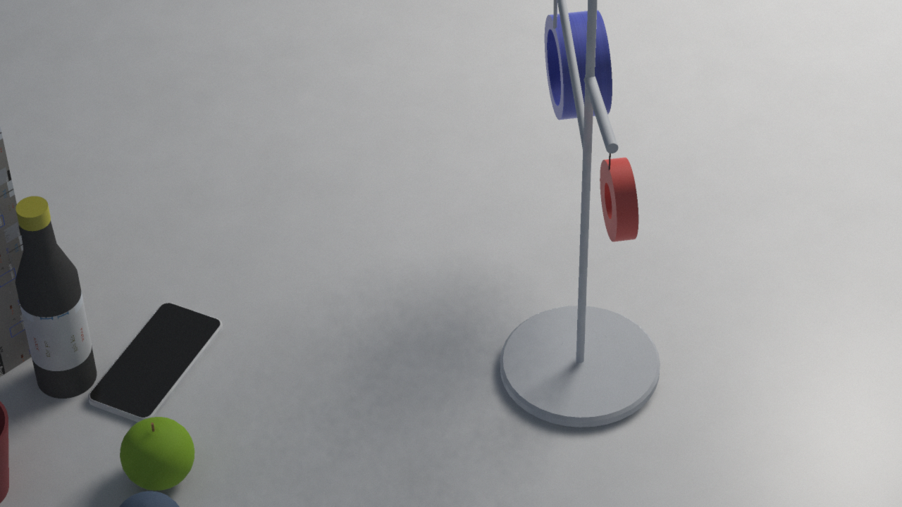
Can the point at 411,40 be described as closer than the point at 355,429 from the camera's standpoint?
No

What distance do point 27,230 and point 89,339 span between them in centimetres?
16.3

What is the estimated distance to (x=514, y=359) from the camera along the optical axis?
2138 mm

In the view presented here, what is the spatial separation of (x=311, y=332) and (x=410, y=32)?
1.662 ft

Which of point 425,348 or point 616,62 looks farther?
point 616,62

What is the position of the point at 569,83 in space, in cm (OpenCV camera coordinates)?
(11.4, -16.4, 206.2)

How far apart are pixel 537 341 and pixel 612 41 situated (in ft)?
1.689

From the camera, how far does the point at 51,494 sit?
6.690ft

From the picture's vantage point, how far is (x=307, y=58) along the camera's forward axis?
2.517 m

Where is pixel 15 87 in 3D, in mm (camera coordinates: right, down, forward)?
(-506, -193, 2487)

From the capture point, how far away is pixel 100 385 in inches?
83.86

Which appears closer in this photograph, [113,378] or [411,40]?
[113,378]

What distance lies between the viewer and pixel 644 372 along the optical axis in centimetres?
212.2

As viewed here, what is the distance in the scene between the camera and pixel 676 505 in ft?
6.616

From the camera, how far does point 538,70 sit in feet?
8.178

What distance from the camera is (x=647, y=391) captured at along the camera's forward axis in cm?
210.4

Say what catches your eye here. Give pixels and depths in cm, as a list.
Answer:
- bottle [52,307]: 204.2 cm
- phone [155,362]: 215.1 cm

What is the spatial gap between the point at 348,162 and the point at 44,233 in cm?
47.1
